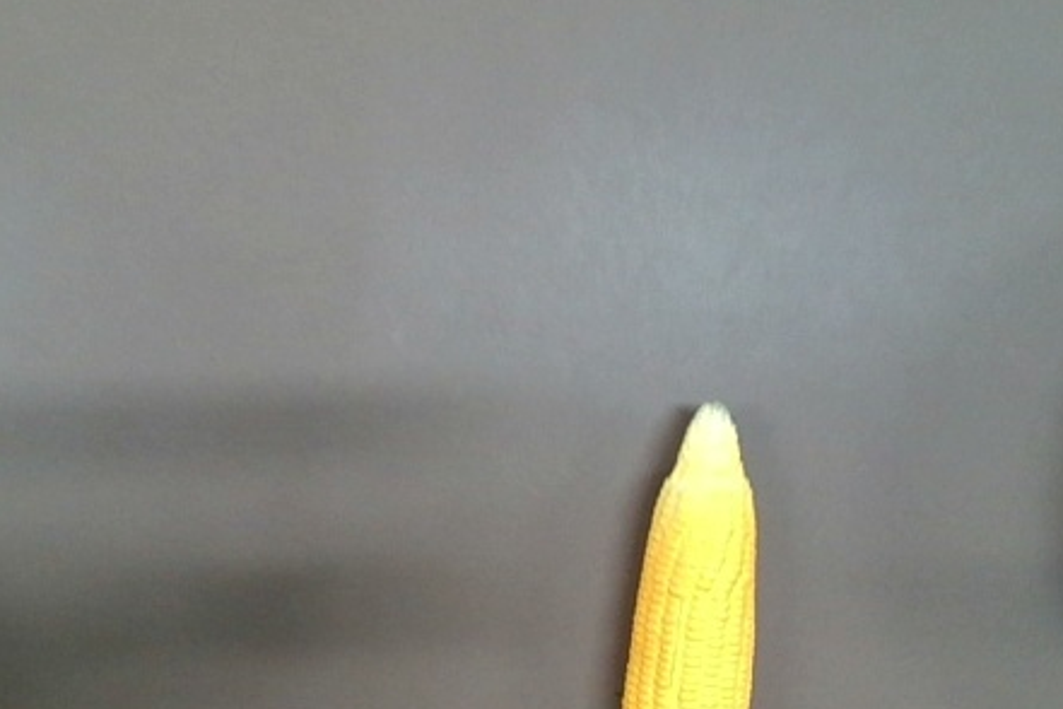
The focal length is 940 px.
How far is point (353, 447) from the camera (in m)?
0.389
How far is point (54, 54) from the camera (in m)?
0.374
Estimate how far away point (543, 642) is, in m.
0.397
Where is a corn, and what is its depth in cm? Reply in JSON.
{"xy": [692, 623], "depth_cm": 36.4}
